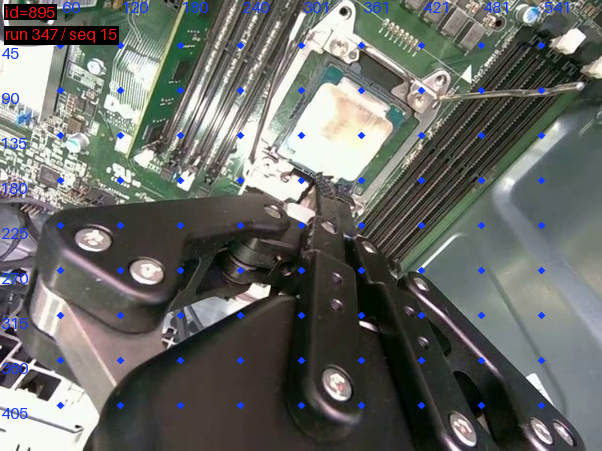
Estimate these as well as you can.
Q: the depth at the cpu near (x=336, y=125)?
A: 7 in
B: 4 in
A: A: 7 in
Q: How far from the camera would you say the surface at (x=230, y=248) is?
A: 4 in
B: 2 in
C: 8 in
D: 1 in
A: A: 4 in
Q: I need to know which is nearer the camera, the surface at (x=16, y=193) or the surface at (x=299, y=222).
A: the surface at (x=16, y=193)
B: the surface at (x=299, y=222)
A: B: the surface at (x=299, y=222)
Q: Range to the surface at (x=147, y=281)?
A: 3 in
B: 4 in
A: A: 3 in
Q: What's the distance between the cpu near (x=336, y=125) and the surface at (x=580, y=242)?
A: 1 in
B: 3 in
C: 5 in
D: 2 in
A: C: 5 in
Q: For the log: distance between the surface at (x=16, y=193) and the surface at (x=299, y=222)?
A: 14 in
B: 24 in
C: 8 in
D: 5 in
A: C: 8 in
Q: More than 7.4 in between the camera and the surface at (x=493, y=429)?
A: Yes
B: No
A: B: No
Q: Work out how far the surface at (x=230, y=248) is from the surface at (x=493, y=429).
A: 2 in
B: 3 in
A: B: 3 in
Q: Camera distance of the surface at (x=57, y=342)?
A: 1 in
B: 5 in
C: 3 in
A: C: 3 in
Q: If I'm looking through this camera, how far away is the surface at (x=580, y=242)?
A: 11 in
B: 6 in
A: B: 6 in
